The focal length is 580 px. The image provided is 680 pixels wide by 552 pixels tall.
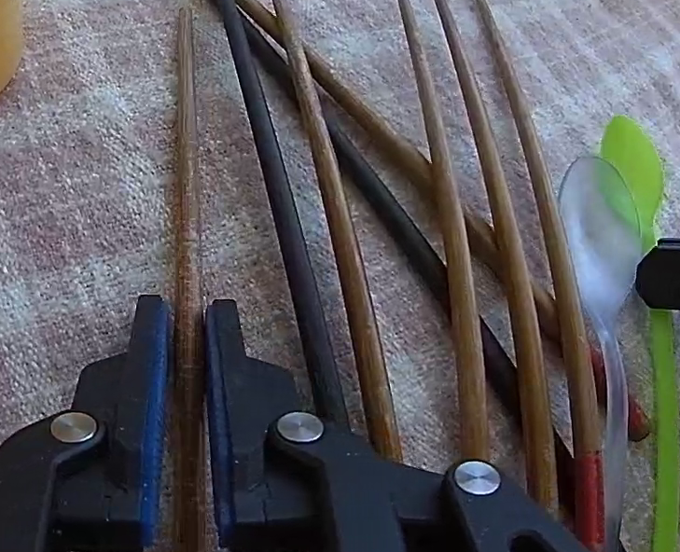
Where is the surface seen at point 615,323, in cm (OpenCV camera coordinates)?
(8.8, 1.8, 16.7)

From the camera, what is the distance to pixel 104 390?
0.088 meters

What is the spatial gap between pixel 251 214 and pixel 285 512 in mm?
85

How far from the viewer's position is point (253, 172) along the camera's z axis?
0.482ft

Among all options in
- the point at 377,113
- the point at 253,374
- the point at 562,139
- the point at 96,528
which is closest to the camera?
the point at 96,528

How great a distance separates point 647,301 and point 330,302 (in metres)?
0.108

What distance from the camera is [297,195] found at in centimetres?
14.9

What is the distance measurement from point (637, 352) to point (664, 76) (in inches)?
5.61

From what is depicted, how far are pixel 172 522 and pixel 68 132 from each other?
3.93 inches

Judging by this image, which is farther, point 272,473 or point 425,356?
point 425,356

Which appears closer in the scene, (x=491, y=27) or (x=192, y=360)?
(x=192, y=360)

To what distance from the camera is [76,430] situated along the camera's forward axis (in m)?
0.076

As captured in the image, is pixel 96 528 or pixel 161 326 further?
pixel 161 326

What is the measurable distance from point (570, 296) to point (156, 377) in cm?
11.4

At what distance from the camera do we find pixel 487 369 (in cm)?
14.6

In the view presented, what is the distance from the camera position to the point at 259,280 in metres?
0.136

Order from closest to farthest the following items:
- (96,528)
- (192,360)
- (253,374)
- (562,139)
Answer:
(96,528)
(253,374)
(192,360)
(562,139)

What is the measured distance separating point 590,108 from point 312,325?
0.149 m

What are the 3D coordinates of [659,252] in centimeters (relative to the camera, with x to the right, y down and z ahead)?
(10.2, -0.2, 16.2)

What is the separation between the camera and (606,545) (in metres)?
0.132

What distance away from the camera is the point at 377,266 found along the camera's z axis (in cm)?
14.9

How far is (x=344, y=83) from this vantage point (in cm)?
16.4

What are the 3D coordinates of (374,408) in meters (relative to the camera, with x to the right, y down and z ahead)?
(0.009, 0.030, 0.129)
